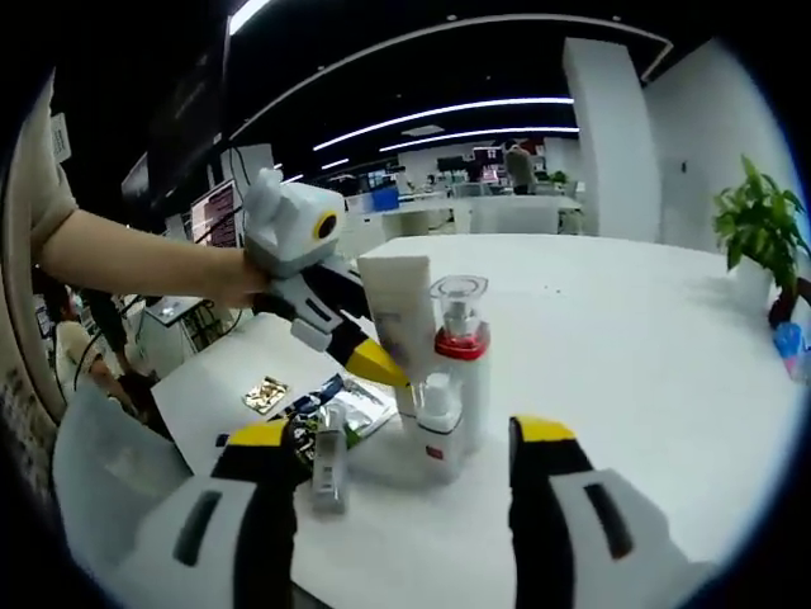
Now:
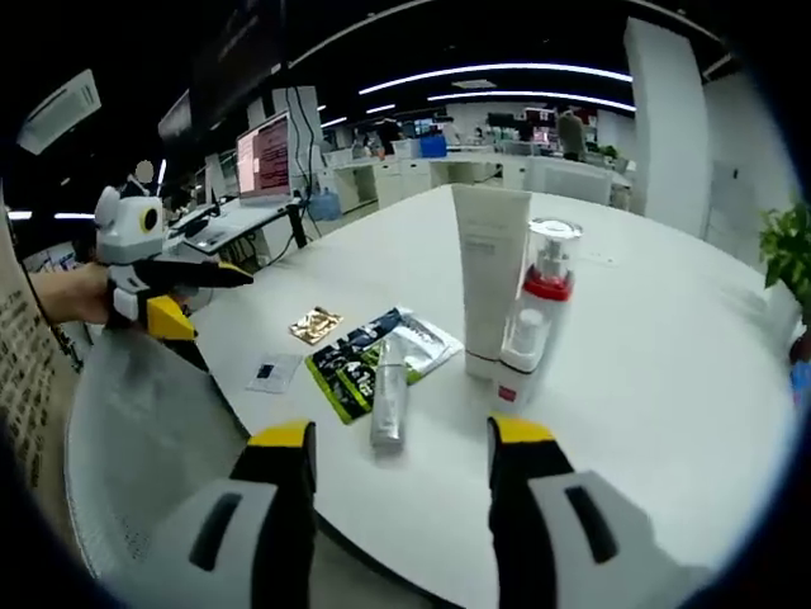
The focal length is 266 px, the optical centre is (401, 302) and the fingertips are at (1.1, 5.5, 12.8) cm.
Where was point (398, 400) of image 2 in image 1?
[336, 464]
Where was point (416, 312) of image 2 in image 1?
[357, 376]
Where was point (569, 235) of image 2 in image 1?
[474, 292]
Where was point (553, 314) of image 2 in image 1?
[465, 372]
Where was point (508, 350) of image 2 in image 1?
[423, 415]
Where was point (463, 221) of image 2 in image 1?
[371, 294]
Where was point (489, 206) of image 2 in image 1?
[392, 277]
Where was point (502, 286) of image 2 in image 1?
[413, 351]
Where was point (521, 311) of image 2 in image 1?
[428, 377]
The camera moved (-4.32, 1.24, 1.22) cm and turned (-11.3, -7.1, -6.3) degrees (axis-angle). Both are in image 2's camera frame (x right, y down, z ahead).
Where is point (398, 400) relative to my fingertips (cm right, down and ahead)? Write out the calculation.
In image 1: (336, 464)
Lens distortion: too large to triangulate
Depth ≈ 22.0 cm
Right of the camera ≈ -0.3 cm
Down from the camera ≈ 8.5 cm
From the fingertips = (right, down, depth) - fingertips = (-0.3, 8.5, 22.0) - (1.1, 5.5, 12.8) = (-1.4, 3.0, 9.2) cm
Between the fingers? no
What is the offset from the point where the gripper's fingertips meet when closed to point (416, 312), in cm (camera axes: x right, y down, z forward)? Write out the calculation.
In image 1: (357, 376)
Lens distortion: too large to triangulate
Depth ≈ 37.0 cm
Right of the camera = (x - centre x) * depth / focal length = (416 - 401) * 37.0 / 266 = 2.1 cm
Down from the camera = (y - centre y) * depth / focal length = (312 - 302) * 37.0 / 266 = 1.4 cm
From the fingertips = (right, down, depth) - fingertips = (2.1, 1.4, 37.0) - (1.1, 5.5, 12.8) = (1.0, -4.1, 24.2) cm
Between the fingers? no
